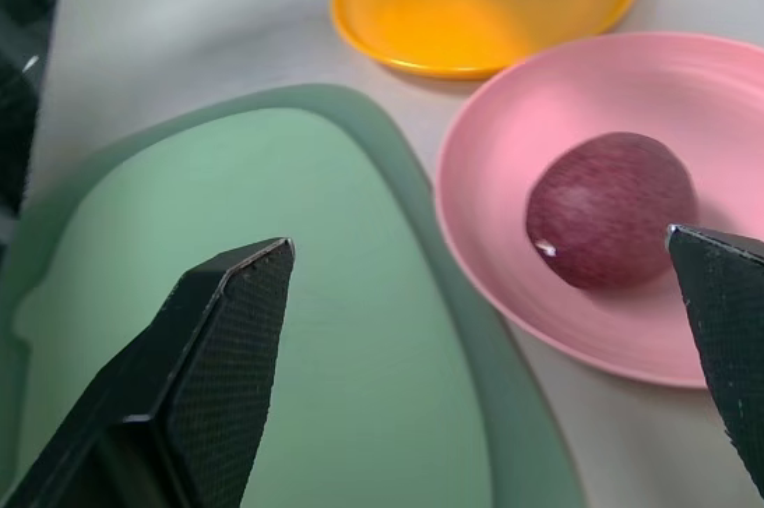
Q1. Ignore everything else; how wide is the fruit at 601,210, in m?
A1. 0.064 meters

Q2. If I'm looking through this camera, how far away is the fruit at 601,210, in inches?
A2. 7.5 inches

